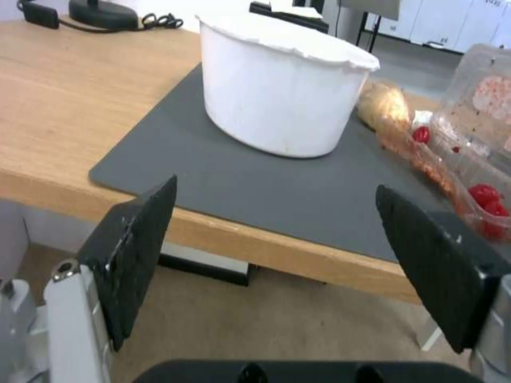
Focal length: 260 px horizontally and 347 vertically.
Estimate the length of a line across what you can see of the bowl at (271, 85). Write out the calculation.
True size ~ 18.3 cm
Edge pixels: (201, 65), (352, 108)
Apparent size = sqrt((352 - 201)**2 + (108 - 65)**2) = 157 px
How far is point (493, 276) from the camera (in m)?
0.072
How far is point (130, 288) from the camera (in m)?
0.087
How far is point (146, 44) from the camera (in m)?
0.557
